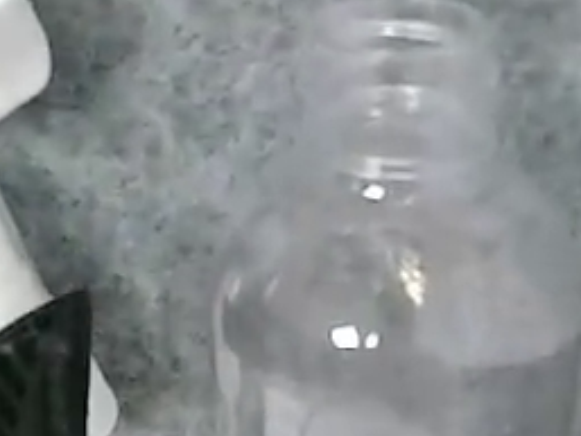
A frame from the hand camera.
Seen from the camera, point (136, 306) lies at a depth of 14.2 cm.
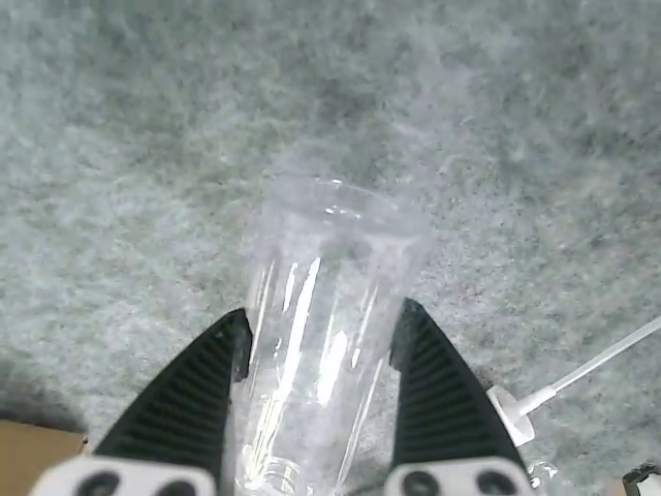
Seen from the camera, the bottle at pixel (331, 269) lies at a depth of 14.0 cm.
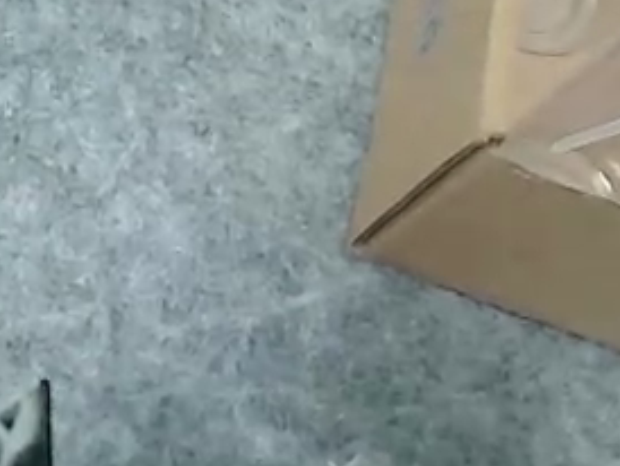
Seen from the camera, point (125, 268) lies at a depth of 18.0 cm.
